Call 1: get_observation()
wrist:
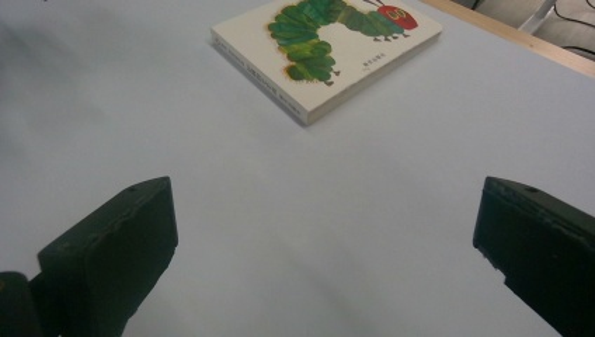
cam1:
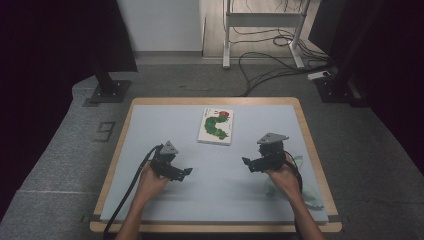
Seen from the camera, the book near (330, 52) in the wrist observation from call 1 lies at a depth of 251 mm.
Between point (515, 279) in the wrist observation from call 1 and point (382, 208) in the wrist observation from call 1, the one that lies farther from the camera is point (382, 208) in the wrist observation from call 1.
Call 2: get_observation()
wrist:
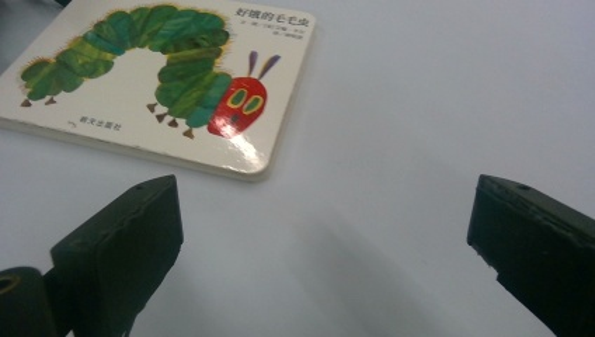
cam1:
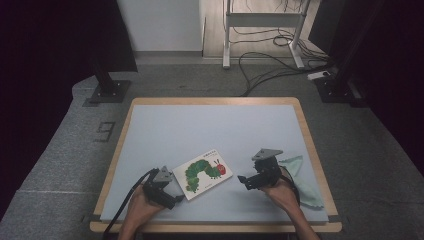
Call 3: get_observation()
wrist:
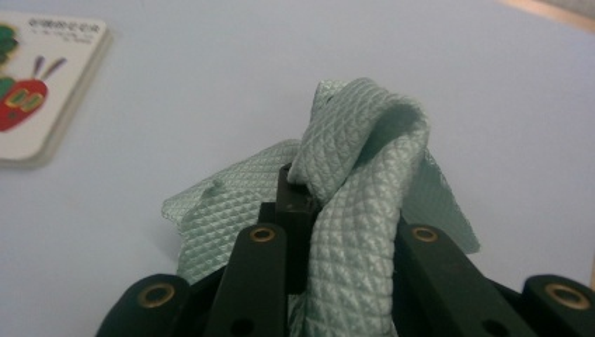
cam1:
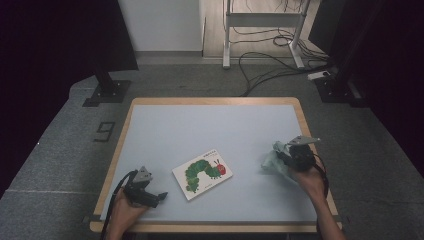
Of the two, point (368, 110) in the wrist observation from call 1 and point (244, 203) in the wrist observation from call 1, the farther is point (368, 110) in the wrist observation from call 1.
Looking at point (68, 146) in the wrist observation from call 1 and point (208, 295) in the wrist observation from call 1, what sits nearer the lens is point (208, 295) in the wrist observation from call 1.
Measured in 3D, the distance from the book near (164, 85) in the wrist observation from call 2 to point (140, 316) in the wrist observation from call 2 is 125 mm.
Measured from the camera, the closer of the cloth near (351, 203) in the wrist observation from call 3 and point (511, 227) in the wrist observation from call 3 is the cloth near (351, 203) in the wrist observation from call 3.
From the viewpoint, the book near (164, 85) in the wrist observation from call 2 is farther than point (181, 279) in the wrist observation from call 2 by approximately 40 mm.
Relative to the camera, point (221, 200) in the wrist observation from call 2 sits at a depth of 158 mm.
